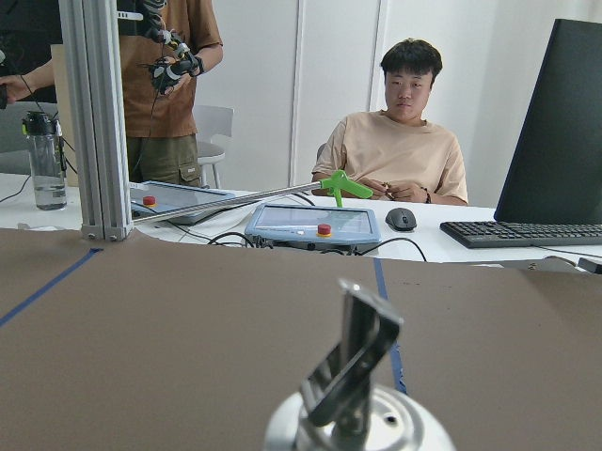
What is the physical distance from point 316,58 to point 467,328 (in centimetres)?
216.5

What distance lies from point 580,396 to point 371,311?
15.15 inches

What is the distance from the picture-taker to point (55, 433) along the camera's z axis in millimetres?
313

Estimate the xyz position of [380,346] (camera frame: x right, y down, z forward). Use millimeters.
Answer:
(18, 28, 101)

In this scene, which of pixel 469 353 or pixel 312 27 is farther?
pixel 312 27

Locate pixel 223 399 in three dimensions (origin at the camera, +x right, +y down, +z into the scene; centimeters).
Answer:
(-6.5, 14.4, 35.6)

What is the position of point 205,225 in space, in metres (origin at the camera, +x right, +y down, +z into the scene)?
(-0.230, 0.002, 1.034)

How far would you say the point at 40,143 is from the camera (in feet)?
3.400

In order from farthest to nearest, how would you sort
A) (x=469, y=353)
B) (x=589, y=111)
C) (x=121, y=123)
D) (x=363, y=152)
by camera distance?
(x=363, y=152)
(x=589, y=111)
(x=121, y=123)
(x=469, y=353)

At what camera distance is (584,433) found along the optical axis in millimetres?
342

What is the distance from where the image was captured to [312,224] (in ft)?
3.294

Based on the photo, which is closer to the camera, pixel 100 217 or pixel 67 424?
pixel 67 424

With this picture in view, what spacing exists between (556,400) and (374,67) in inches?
88.84

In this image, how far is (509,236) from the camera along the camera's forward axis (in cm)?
102.9

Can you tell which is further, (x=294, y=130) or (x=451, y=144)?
(x=294, y=130)

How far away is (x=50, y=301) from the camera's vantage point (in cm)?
48.4

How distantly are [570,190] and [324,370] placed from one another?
759mm

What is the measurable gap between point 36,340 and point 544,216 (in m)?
0.752

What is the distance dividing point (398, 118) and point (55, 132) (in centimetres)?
115.0

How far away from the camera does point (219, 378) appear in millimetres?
381

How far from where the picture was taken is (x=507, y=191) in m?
0.714

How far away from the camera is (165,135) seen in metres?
1.633

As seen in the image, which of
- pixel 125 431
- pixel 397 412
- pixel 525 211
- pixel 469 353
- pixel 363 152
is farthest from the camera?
pixel 363 152
